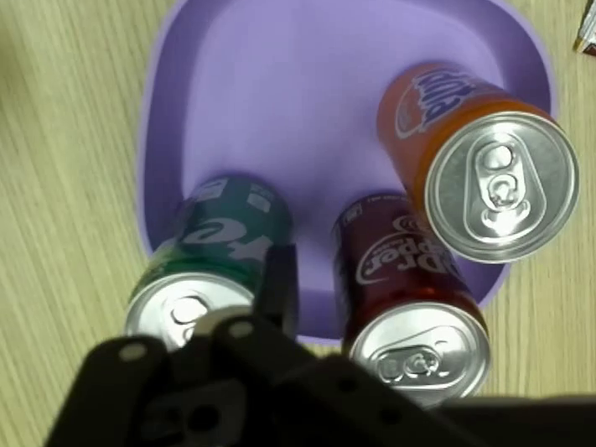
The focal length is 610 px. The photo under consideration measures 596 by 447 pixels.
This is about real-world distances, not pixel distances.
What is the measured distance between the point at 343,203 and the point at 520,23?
121 millimetres

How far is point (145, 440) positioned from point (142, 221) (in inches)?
7.77

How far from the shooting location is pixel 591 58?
28.7cm

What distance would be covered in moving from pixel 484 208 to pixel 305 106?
12.5cm

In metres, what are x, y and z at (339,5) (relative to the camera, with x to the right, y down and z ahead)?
(0.019, -0.100, 0.277)

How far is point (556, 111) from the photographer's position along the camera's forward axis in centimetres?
27.3

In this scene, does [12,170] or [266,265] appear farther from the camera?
[12,170]

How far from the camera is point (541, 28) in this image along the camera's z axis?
0.926ft

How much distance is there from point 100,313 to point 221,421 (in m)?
0.244

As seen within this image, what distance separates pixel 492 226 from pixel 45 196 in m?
0.224

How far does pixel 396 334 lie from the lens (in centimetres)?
21.9

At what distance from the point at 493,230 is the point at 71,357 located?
0.255 meters

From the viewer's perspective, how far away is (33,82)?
296mm

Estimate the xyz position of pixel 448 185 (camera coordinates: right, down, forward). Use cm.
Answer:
(5.0, -1.2, 19.8)

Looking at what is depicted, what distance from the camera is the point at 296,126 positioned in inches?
11.82

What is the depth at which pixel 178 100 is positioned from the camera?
290 millimetres

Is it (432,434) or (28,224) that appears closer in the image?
(432,434)

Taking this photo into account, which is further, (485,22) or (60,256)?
(60,256)

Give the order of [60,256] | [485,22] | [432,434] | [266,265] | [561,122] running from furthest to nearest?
[60,256], [561,122], [485,22], [266,265], [432,434]

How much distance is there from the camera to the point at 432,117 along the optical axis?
21.2cm

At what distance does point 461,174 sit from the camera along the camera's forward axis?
196 millimetres

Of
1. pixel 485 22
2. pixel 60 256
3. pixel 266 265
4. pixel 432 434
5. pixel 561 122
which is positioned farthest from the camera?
pixel 60 256

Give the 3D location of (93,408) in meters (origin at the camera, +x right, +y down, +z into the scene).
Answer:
(-0.031, 0.028, 0.098)
